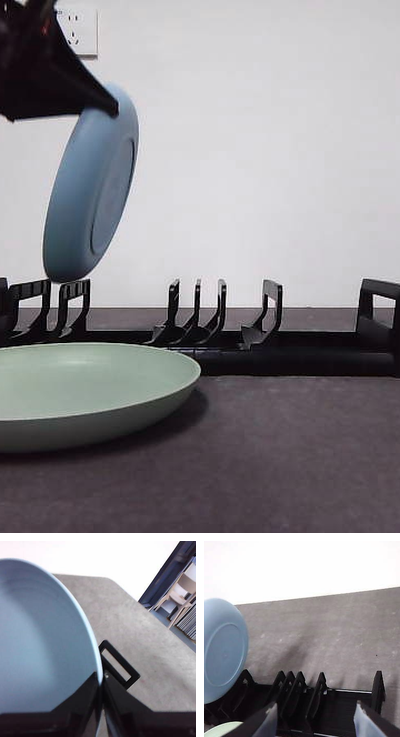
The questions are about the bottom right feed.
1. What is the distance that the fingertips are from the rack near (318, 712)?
0.344 m
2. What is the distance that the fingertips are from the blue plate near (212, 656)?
0.323 m
